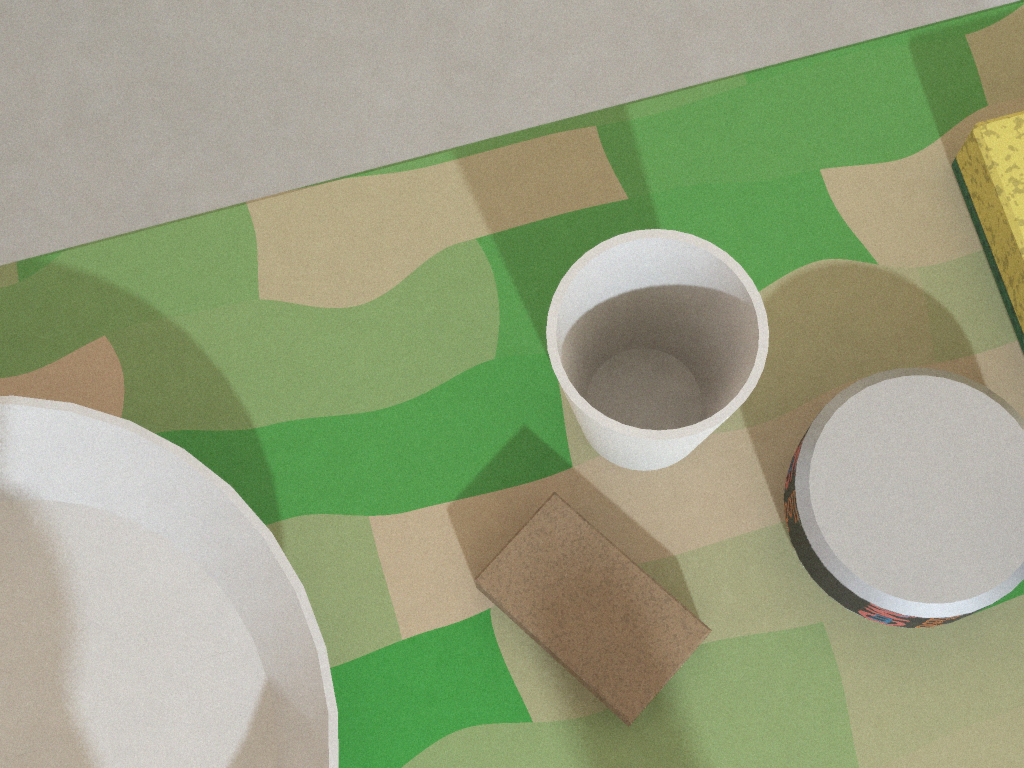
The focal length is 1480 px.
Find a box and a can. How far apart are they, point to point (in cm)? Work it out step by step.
Box: pixel (591, 608), depth: about 49.4 cm
Can: pixel (911, 498), depth: about 48.6 cm
Gap across the image: about 11.1 cm
Depth gap = 49.4 - 48.6 = 0.8 cm
Total distance = sqrt(gap across the image^2 + depth gap^2) = sqrt(11.1^2 + 0.8^2) = 11.1 cm
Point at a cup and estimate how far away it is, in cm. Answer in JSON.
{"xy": [655, 344], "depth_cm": 53.2}
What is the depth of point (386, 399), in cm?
53.8
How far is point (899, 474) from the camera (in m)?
0.49
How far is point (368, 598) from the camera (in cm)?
51.8
